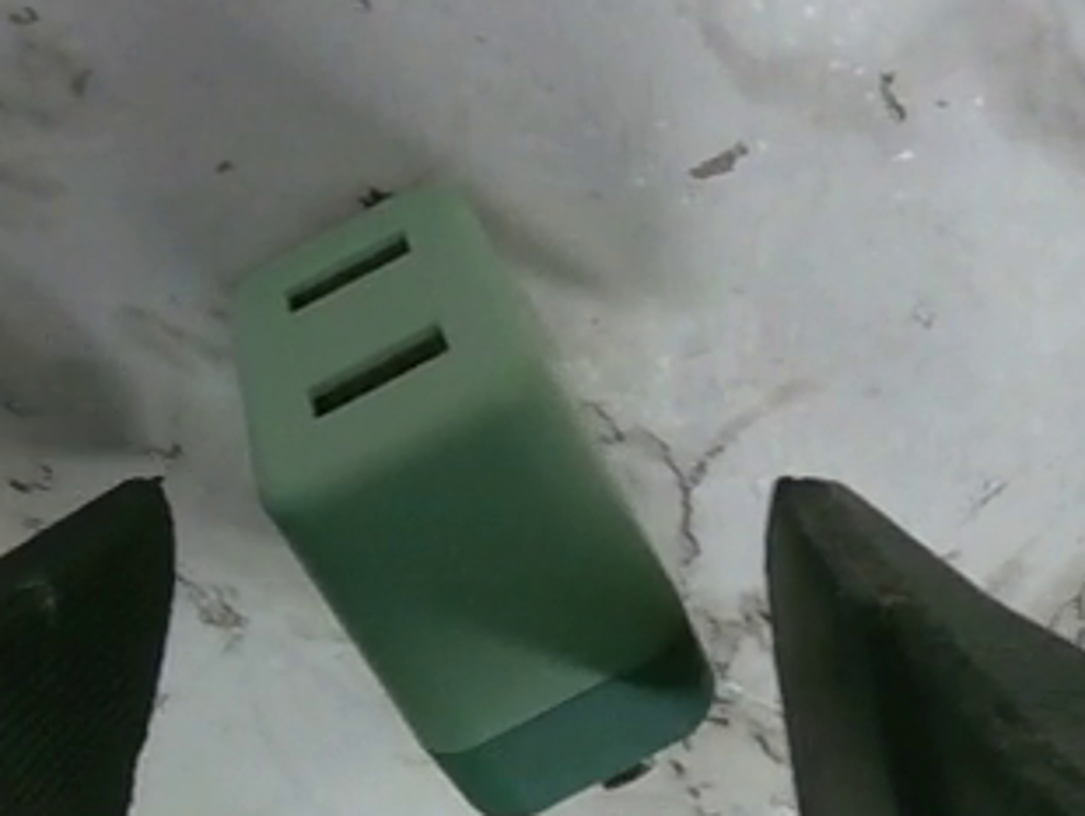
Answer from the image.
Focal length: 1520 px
Please estimate the real-world length of the green plug, taking its longest visible dimension. Report lengths in cm. 5.7 cm
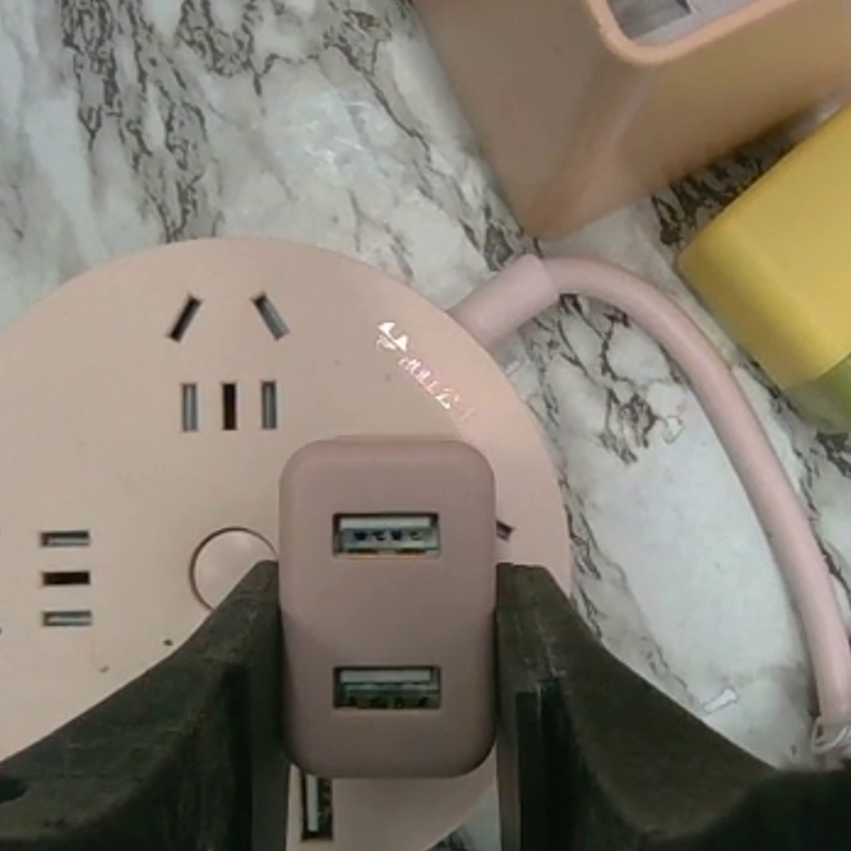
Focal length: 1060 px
Please estimate the real-world length of the pink USB plug, taking its longest visible dimension. Report lengths in cm. 3.9 cm
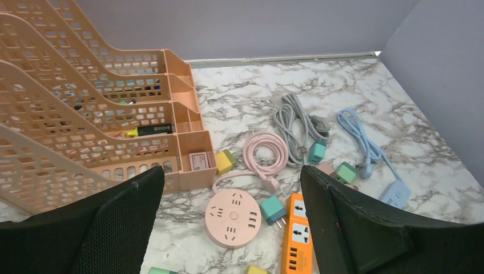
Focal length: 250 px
Please estimate the real-world length of the teal plug, taking its longest visible dimension. Report lengths in cm. 6.8 cm
